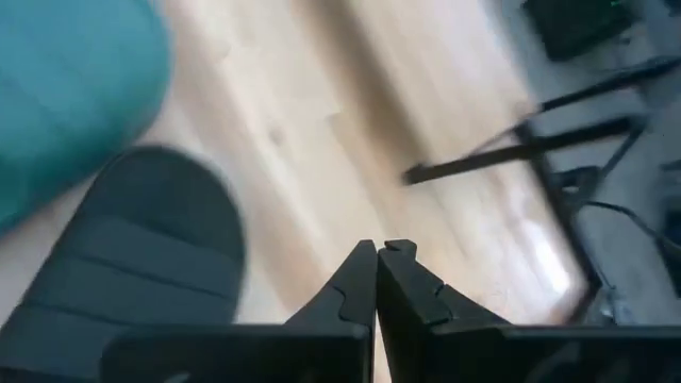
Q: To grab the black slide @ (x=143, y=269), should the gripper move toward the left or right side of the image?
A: Left
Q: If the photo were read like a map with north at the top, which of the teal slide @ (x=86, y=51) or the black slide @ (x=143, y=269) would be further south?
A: The black slide
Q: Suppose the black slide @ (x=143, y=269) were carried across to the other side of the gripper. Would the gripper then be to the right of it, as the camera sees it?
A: No
